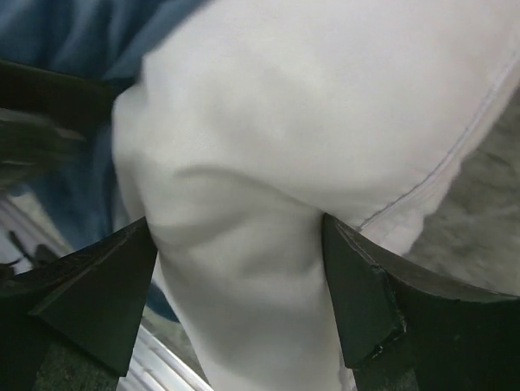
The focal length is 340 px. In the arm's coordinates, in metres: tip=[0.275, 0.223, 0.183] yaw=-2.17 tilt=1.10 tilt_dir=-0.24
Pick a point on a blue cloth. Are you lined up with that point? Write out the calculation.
Blue cloth: pixel (89, 27)
Where the gripper would land if it went straight down: (238, 223)
Error right in the image: about -0.041 m
Error up in the image: about 0.082 m
Image right, in the arm's axes = (cos(yaw), sin(yaw)) = (cos(-2.17), sin(-2.17)) = (-0.564, -0.826)
Image up, in the arm's axes = (-sin(yaw), cos(yaw)) = (0.826, -0.564)
Move = error right * image right + error up * image up = -0.041 * (-0.564, -0.826) + 0.082 * (0.826, -0.564) = (0.091, -0.012) m
Goal = tip + move = (0.275, 0.223) + (0.091, -0.012) = (0.366, 0.211) m
Length of the move = sqrt(0.091^2 + (-0.012)^2) = 0.092 m
Lined up (within 0.02 m)? 0.092 >= 0.02, so no
